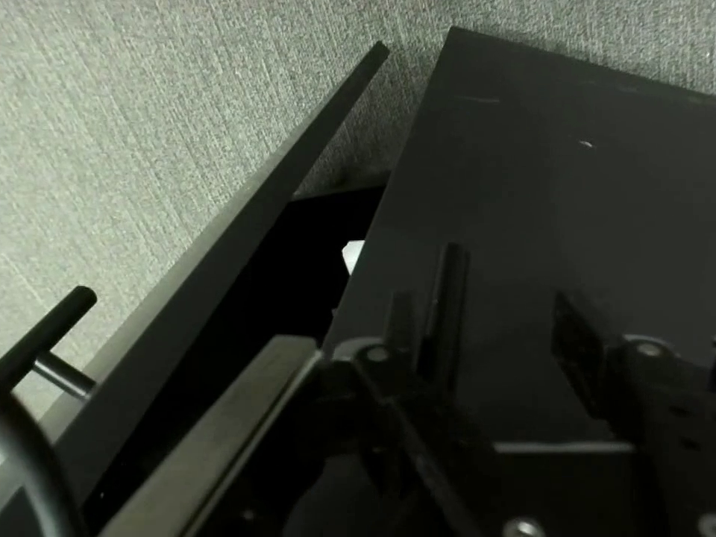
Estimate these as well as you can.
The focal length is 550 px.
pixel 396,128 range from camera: 837 mm.
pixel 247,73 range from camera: 850 mm.
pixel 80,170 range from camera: 1037 mm.
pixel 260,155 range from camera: 924 mm.
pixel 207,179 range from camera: 977 mm.
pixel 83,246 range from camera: 1144 mm.
